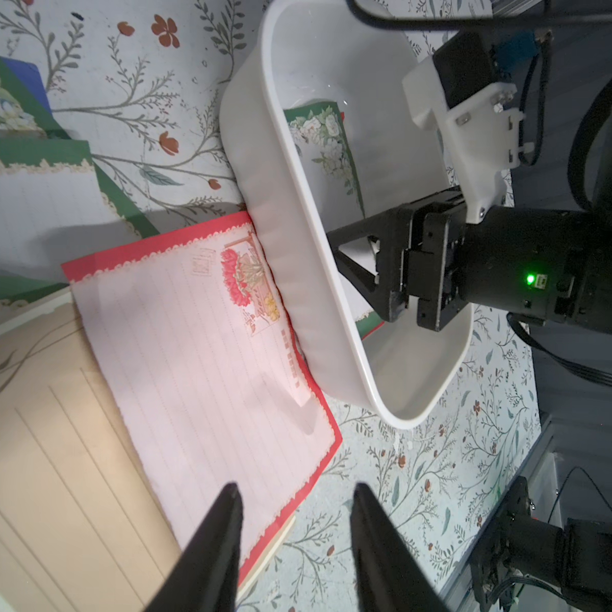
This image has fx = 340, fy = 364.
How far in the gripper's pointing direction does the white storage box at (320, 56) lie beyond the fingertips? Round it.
around 22 cm
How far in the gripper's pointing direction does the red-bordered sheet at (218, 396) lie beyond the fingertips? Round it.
around 8 cm
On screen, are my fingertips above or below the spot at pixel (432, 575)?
above
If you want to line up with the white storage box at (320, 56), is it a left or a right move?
right
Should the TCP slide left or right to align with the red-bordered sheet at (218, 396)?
left
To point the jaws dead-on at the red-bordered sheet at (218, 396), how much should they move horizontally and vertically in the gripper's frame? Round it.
4 cm to the left and 4 cm down
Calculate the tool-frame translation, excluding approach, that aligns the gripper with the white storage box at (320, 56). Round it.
2 cm to the right and 13 cm up
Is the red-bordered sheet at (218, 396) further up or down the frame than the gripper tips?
up
